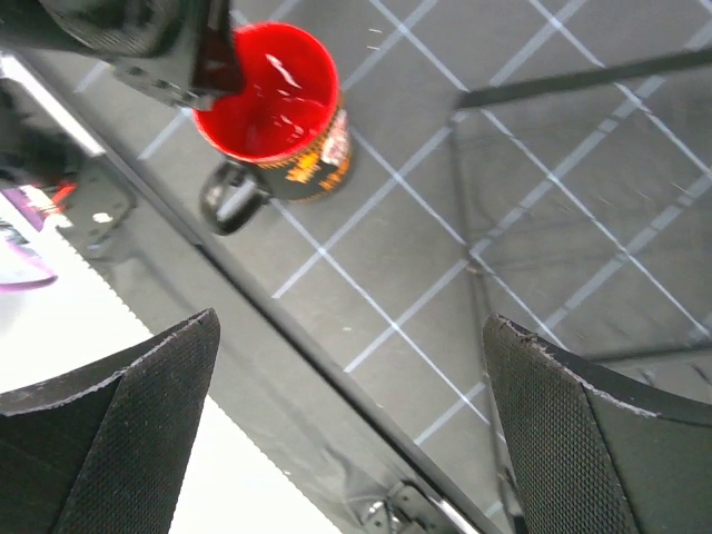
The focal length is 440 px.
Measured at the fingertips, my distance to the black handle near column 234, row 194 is 21.7 cm.
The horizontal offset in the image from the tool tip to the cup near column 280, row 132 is 6.8 cm left.
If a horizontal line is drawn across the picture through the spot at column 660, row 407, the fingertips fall above it.
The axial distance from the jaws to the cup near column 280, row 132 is 26.3 cm.
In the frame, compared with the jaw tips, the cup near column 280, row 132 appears higher.
